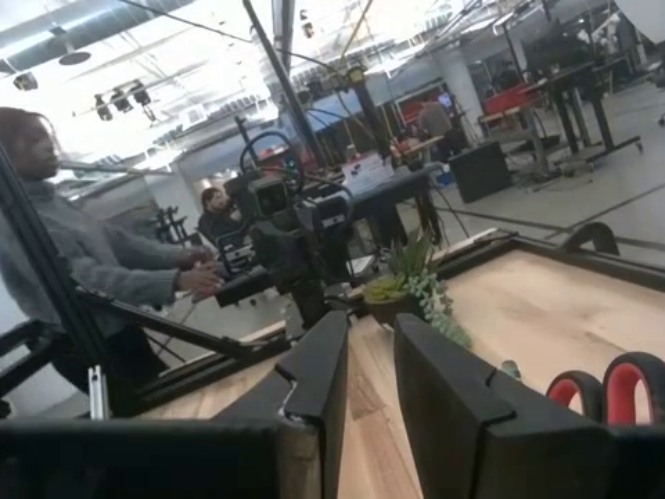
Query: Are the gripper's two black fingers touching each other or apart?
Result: The two black fingers are apart, with a gap between them.
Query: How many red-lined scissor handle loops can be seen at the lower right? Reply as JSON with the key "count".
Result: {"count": 2}
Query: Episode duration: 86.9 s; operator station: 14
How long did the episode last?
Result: The episode lasted 86.9 seconds.
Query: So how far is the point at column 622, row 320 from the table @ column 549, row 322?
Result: 7cm
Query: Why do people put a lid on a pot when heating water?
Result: A lid keeps the heat in, so the water boils sooner.
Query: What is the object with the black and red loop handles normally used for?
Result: Cutting things such as paper
